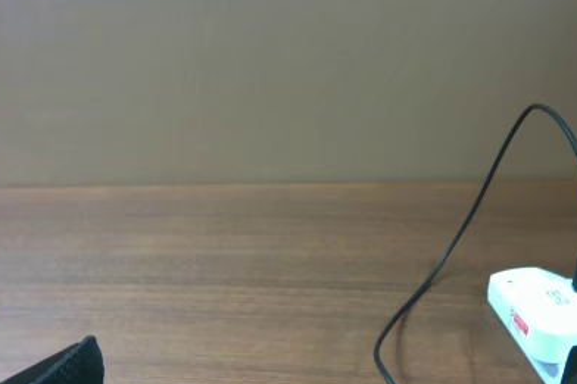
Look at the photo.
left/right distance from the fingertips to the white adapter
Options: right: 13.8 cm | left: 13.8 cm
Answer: right: 13.8 cm
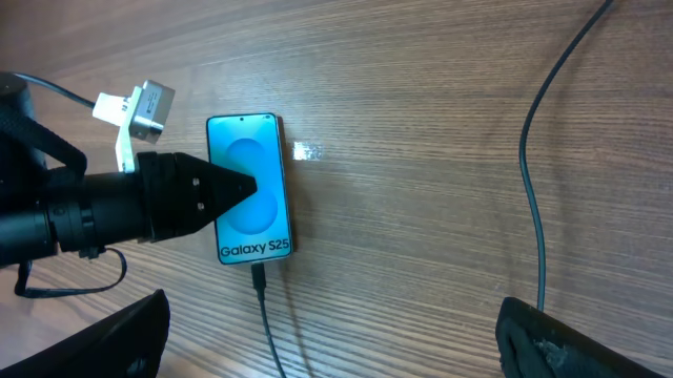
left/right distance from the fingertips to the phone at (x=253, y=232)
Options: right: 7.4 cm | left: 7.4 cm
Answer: left: 7.4 cm
